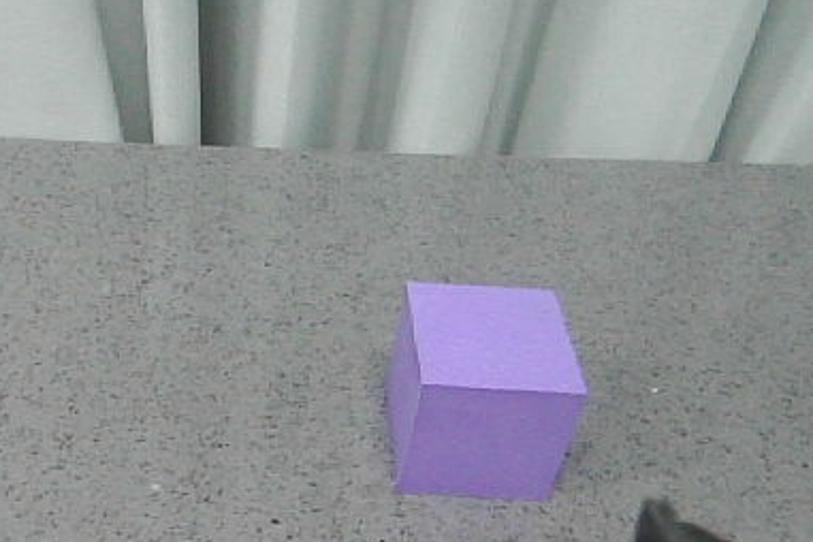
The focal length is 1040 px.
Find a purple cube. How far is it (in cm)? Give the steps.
Position in the image: (483, 383)
Edges: (480, 496), (492, 287)
Size in the image = √((492 - 480)² + (496 - 287)²) = 209 px
Actual size ≈ 8.3 cm
Depth = focal length · actual size / size in the image = 1040 · 8.3 / 209 = 41.3 cm
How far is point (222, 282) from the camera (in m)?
0.506
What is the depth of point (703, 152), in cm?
62.7
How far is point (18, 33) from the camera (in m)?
0.556
